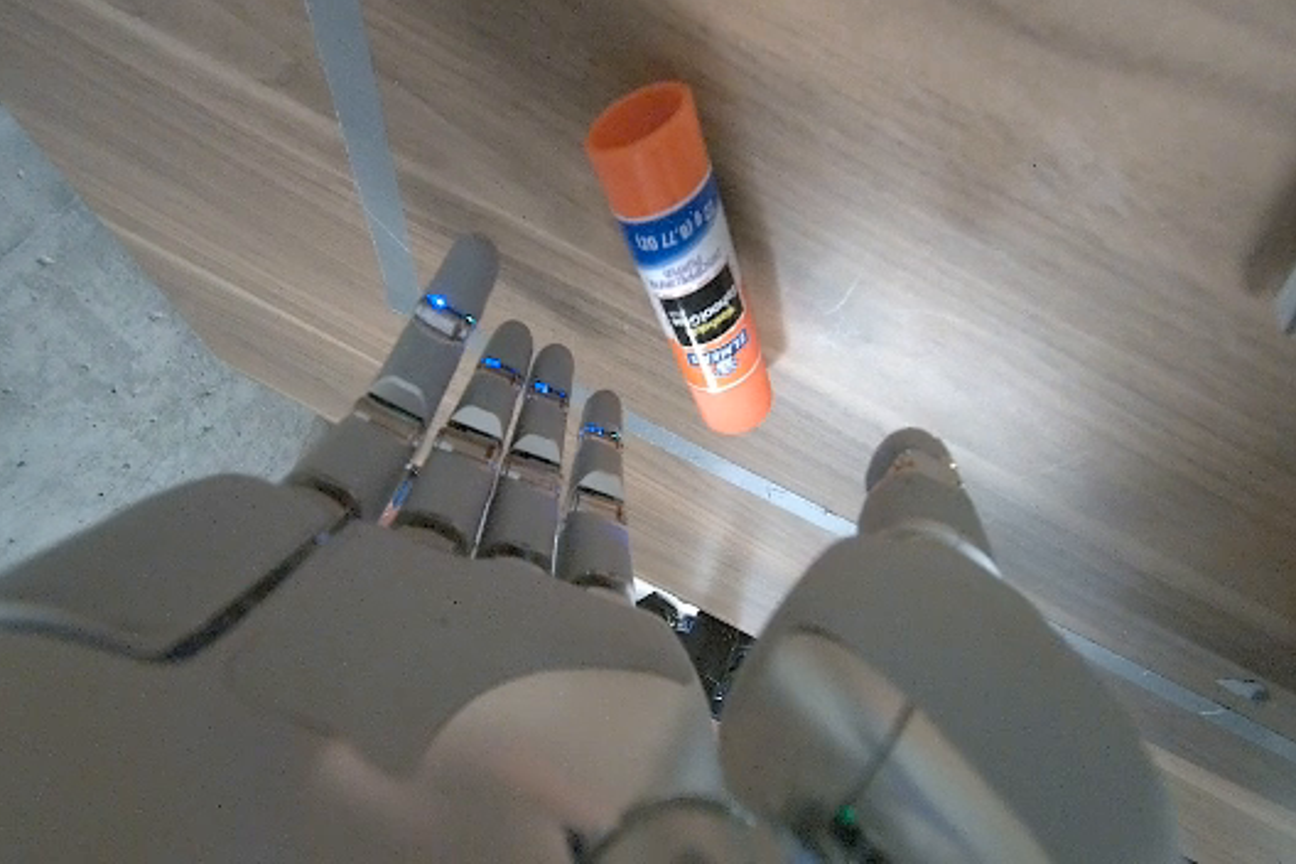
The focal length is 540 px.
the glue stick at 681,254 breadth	2.5 cm
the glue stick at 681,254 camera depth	13.7 cm
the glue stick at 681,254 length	10.2 cm
